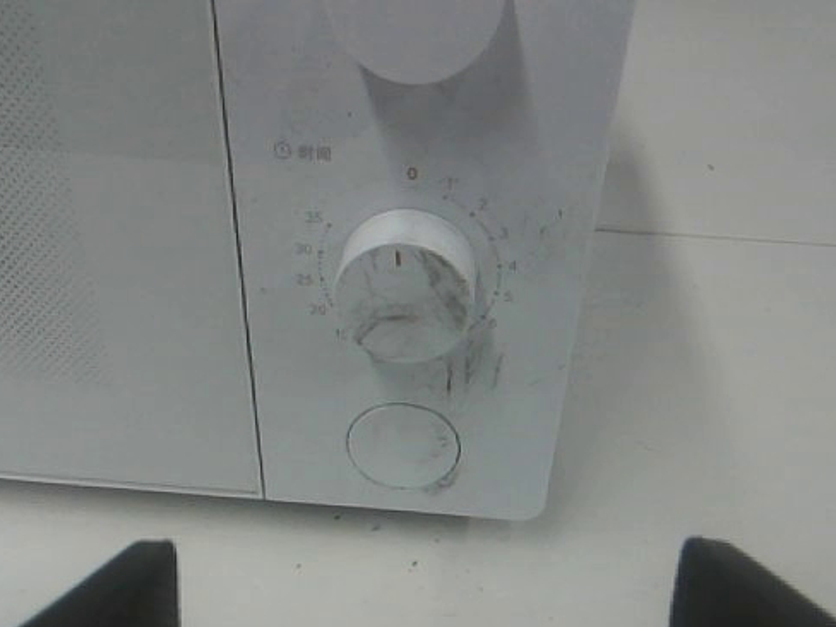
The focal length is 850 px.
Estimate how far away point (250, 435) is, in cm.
27.1
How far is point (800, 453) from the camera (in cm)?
34.4
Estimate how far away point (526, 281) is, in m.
0.229
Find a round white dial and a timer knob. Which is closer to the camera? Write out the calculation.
Round white dial: at (406, 41), depth ~ 17.9 cm
Timer knob: at (406, 281), depth ~ 21.2 cm
Depths: 17.9 < 21.2
Closer to the camera: round white dial
